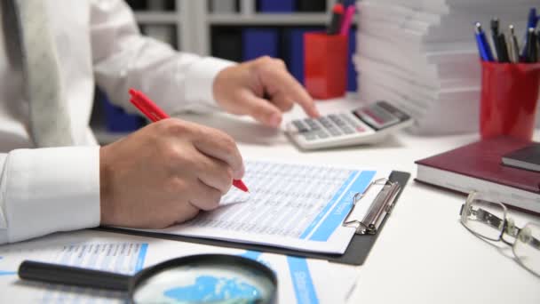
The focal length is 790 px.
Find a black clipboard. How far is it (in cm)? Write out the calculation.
Pixel: (353, 248)
Edge pixels: (97, 229), (387, 219)
Size in the image = √((387 - 97)² + (229 - 219)²) = 290 px
True size ≈ 25.4 cm
Depth = focal length · true size / size in the image = 790 · 25.4 / 290 = 69.2 cm
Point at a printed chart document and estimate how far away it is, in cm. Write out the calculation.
Pixel: (289, 207)
Edge pixels: (145, 230), (379, 191)
Size in the image = √((379 - 145)² + (230 - 191)²) = 237 px
True size ≈ 21.9 cm
Depth = focal length · true size / size in the image = 790 · 21.9 / 237 = 73.0 cm
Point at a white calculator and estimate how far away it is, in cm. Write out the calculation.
Pixel: (349, 126)
Edge pixels: (289, 136), (410, 117)
Size in the image = √((410 - 289)² + (136 - 117)²) = 122 px
True size ≈ 14.8 cm
Depth = focal length · true size / size in the image = 790 · 14.8 / 122 = 95.8 cm
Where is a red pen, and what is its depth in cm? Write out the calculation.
Pixel: (160, 116)
Edge pixels: (130, 92), (248, 191)
Size in the image = √((248 - 130)² + (191 - 92)²) = 154 px
True size ≈ 15.2 cm
Depth = focal length · true size / size in the image = 790 · 15.2 / 154 = 78.0 cm
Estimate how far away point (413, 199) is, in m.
0.770
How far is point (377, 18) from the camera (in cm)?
111.7
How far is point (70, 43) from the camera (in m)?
0.959
